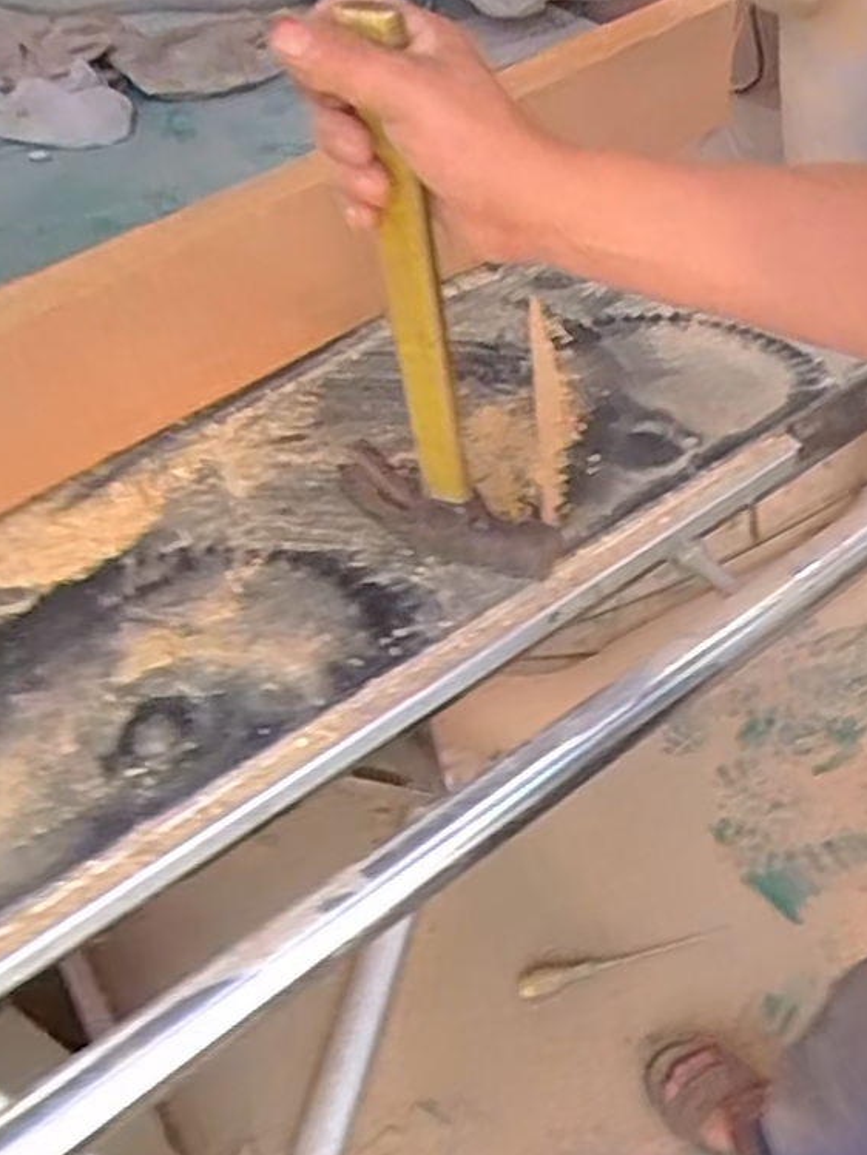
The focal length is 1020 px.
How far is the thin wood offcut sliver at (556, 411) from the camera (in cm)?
74.2
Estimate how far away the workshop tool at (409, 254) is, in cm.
53.2
